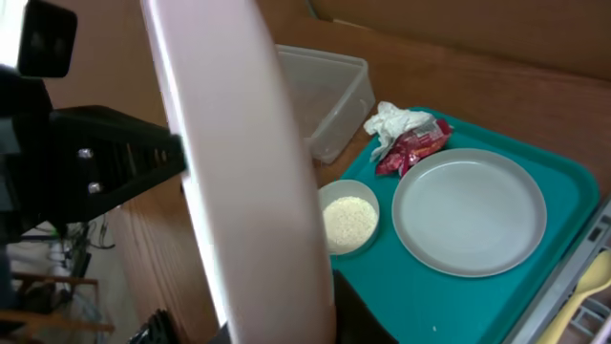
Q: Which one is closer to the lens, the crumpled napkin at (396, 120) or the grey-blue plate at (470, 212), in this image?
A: the grey-blue plate
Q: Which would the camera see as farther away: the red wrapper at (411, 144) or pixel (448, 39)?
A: pixel (448, 39)
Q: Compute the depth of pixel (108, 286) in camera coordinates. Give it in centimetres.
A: roughly 208.1 centimetres
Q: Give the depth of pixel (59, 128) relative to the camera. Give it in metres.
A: roughly 0.172 metres
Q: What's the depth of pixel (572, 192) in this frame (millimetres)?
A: roughly 383 millimetres
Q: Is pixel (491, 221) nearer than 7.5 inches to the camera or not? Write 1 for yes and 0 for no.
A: 0
